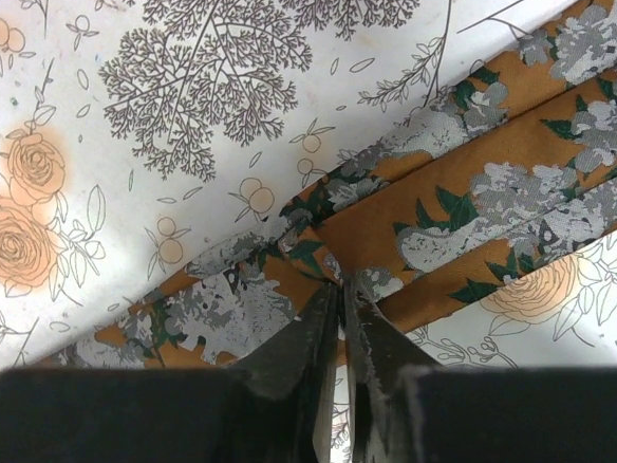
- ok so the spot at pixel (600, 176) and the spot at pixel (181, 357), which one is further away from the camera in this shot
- the spot at pixel (181, 357)
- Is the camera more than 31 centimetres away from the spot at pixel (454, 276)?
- nope
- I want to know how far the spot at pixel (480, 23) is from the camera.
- approx. 14.6 centimetres
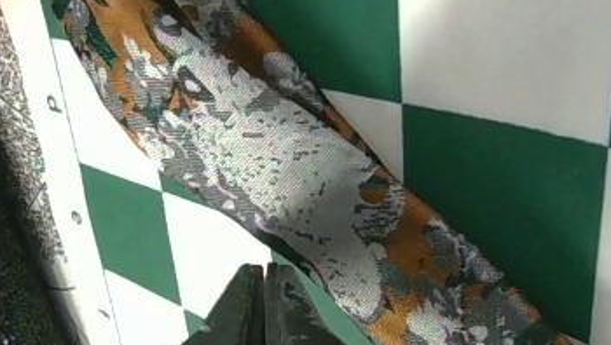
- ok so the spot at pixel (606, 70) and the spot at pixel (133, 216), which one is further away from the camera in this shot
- the spot at pixel (133, 216)
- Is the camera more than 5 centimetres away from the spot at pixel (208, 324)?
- yep
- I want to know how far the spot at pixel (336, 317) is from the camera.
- approx. 17.0 centimetres
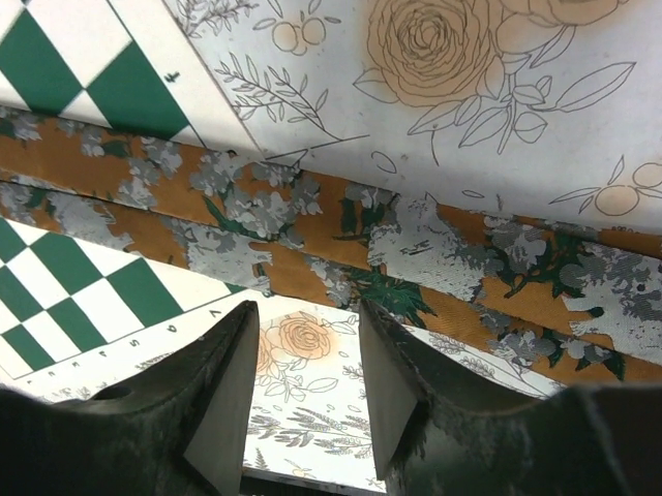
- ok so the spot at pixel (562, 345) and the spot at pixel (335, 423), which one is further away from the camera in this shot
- the spot at pixel (335, 423)
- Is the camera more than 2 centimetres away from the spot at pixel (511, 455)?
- yep
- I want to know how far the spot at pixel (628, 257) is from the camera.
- approx. 13.9 centimetres
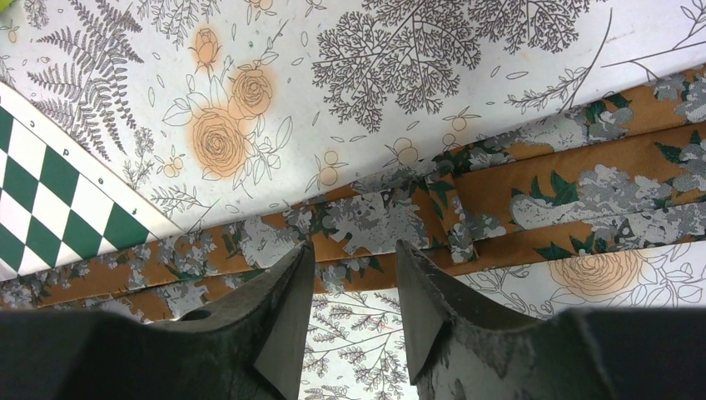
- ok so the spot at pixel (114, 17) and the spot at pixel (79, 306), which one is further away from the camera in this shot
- the spot at pixel (79, 306)
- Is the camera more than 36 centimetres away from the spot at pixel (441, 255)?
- nope
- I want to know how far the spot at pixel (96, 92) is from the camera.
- approx. 25.0 centimetres
